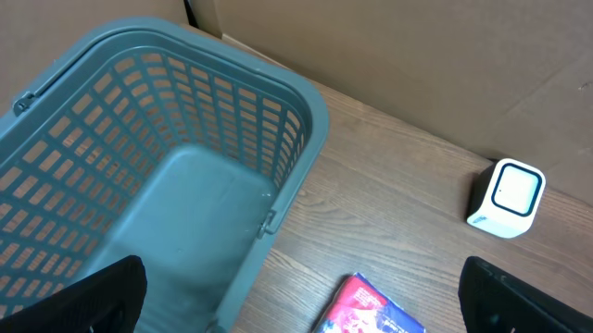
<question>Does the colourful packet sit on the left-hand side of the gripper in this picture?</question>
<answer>no</answer>
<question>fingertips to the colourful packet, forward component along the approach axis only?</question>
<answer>23.3 centimeters or so.</answer>
